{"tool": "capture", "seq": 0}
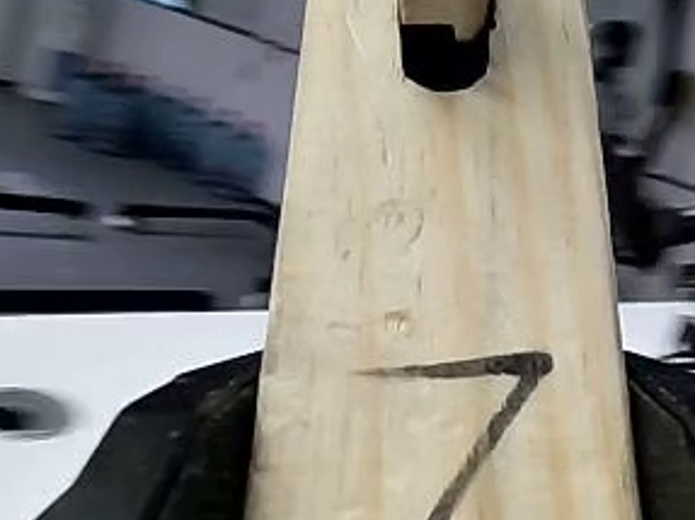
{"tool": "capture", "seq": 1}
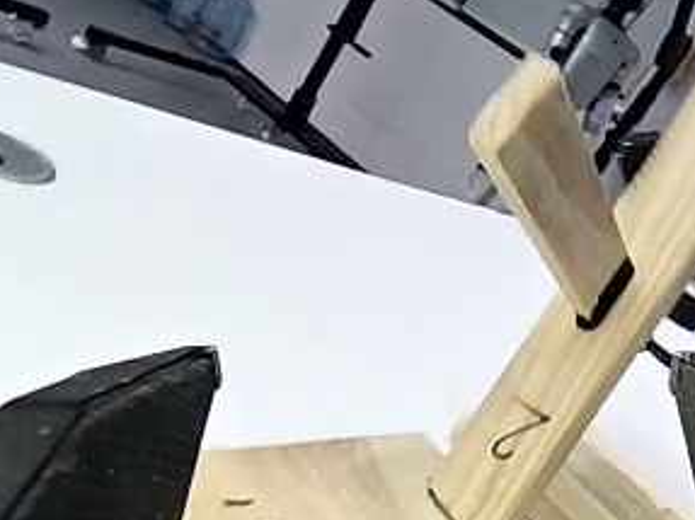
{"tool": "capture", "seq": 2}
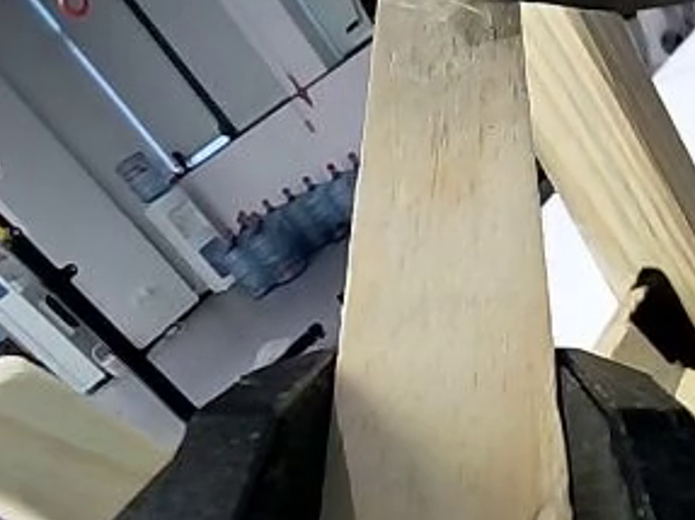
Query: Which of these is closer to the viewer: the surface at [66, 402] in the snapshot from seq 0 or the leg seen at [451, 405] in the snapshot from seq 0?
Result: leg seen at [451, 405] in the snapshot from seq 0
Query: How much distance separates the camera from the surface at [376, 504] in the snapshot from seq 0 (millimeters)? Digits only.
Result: 74
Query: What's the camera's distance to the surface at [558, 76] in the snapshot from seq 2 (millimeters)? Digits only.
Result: 202
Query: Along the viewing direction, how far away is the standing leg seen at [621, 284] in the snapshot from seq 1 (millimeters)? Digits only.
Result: 277
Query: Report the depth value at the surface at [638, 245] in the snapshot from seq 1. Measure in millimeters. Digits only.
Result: 282
